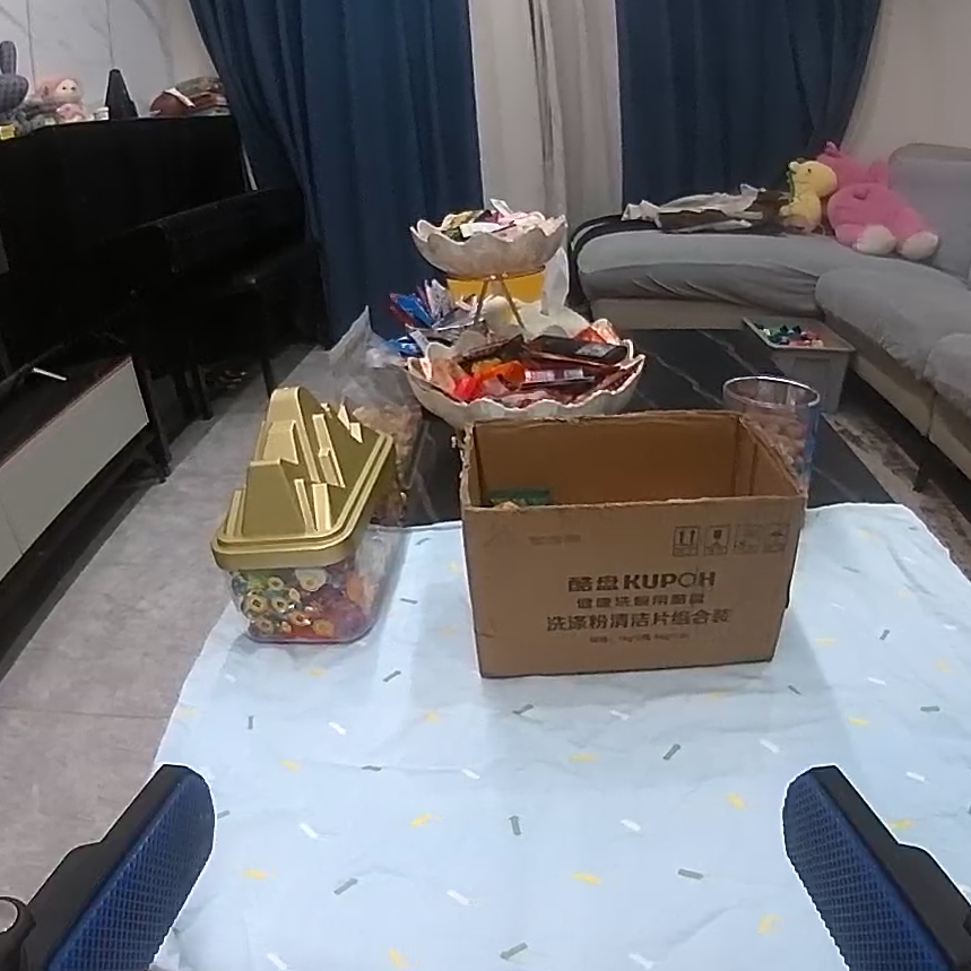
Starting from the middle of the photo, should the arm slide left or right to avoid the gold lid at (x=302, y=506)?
right
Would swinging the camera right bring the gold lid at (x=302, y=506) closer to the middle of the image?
no
